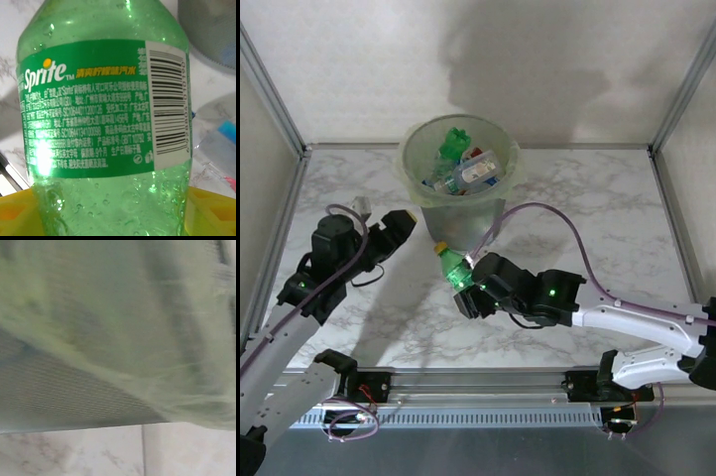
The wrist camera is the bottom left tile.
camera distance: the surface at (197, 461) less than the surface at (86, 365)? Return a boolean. False
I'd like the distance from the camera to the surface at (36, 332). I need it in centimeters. 15.8cm.
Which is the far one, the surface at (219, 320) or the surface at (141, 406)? The surface at (141, 406).
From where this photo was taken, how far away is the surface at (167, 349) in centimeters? 14.3cm.
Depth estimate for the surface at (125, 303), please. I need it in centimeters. 13.7cm.
